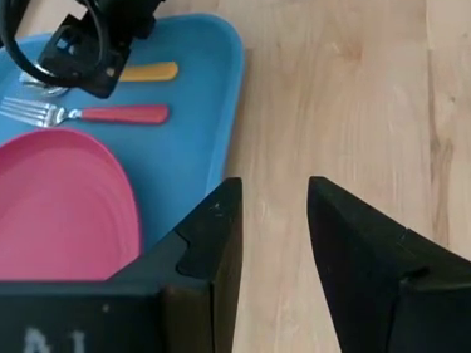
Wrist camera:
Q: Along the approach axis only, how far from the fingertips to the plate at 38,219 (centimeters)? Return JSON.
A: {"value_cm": 22.4}
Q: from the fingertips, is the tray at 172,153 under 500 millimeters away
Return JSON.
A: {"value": true}
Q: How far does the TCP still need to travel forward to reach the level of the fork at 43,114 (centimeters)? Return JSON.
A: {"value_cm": 31.7}
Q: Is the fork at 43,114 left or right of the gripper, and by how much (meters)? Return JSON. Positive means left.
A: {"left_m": 0.220}
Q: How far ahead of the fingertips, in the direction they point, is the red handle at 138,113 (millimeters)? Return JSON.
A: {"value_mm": 259}
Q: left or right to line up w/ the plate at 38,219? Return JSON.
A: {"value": "left"}
